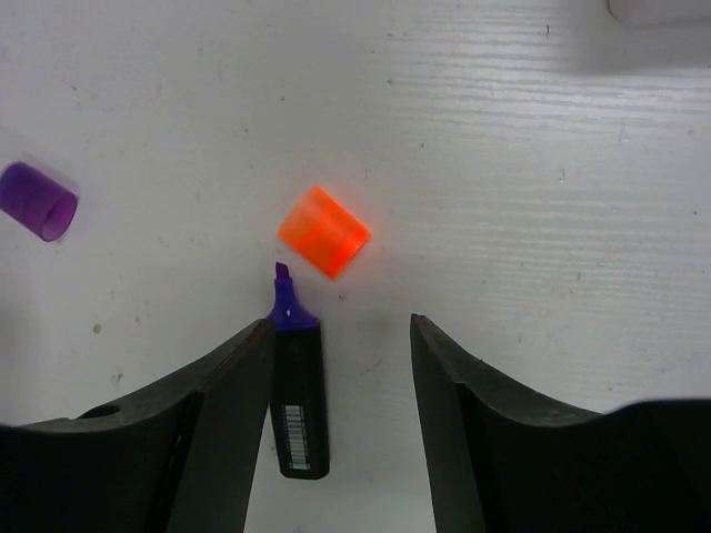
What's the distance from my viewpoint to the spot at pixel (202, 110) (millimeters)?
I'd say 190 mm.
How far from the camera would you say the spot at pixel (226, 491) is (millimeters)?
Looks like 91 mm.
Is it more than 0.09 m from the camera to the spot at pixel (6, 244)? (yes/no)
Yes.
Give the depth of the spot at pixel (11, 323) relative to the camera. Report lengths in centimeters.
Approximately 22.9 cm.
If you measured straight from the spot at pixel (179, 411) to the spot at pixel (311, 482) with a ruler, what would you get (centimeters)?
Straight line: 15.8 cm.
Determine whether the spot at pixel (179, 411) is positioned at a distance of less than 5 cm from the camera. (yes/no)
No.
